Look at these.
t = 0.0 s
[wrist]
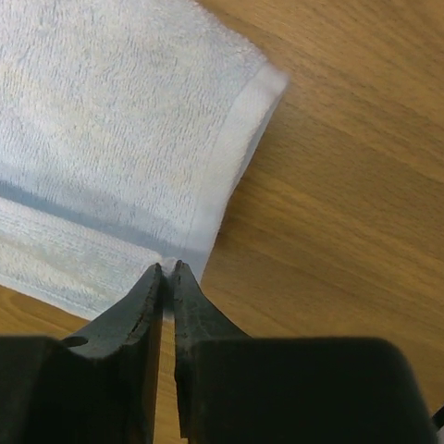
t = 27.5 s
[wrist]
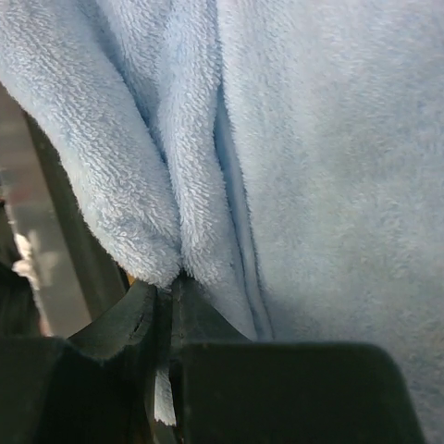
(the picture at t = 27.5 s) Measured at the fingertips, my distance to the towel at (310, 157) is 7.6 centimetres.
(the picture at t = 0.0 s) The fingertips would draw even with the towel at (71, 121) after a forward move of 5.9 centimetres.
